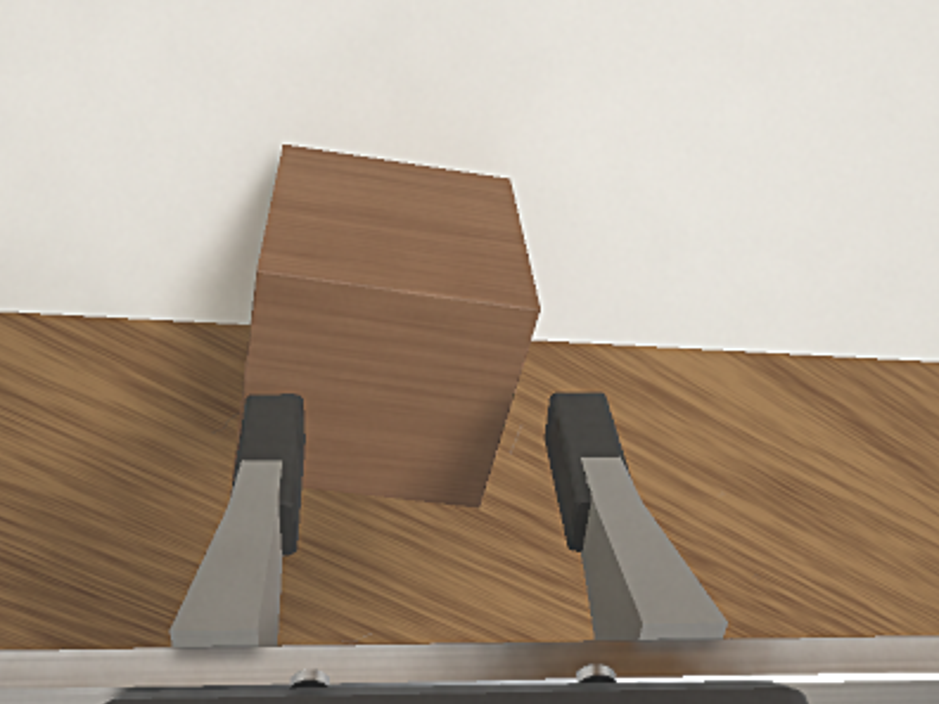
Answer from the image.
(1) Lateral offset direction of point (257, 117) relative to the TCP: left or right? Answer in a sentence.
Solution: Relative to my fingers, point (257, 117) is on my left.
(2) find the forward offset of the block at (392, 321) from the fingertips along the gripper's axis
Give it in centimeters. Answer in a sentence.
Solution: Moving straight along its axis, the tool tip reaches the level of the block at (392, 321) after 1.5cm.
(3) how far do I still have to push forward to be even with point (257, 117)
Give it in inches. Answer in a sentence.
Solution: The fingertips would come level with point (257, 117) after a forward move of 2.6in.
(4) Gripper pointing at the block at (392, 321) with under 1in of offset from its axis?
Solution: yep
